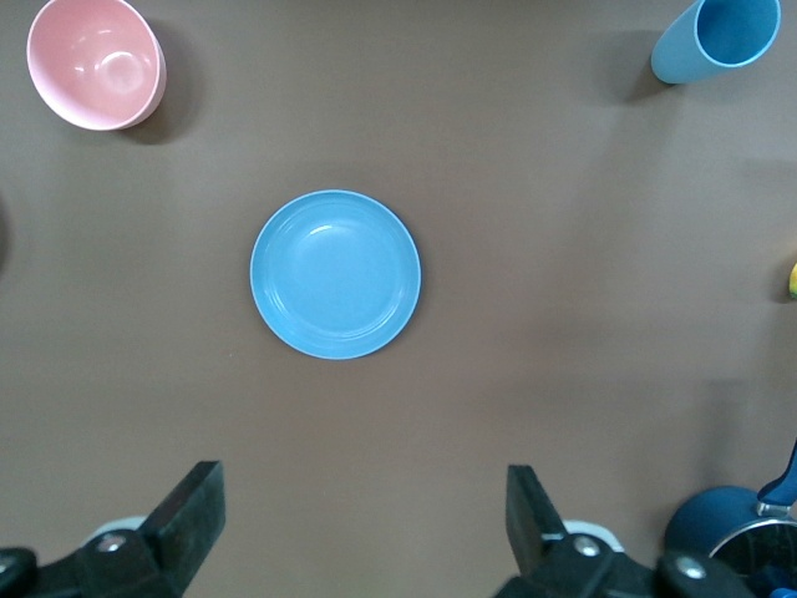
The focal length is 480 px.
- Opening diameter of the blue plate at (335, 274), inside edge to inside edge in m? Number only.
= 0.186
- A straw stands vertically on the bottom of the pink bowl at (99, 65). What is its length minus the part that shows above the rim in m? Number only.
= 0.043
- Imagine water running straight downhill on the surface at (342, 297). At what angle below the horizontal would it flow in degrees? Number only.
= 2
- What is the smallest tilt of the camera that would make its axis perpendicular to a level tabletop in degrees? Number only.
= 9
